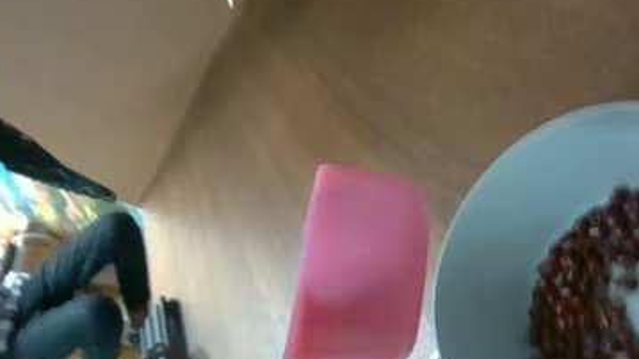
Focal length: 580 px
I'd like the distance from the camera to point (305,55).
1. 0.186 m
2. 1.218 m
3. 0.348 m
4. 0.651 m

4.

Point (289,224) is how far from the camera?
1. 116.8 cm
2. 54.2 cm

2.

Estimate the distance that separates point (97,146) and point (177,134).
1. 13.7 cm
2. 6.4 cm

1.

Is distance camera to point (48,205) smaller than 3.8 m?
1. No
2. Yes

2.

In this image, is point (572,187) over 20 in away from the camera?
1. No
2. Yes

1.

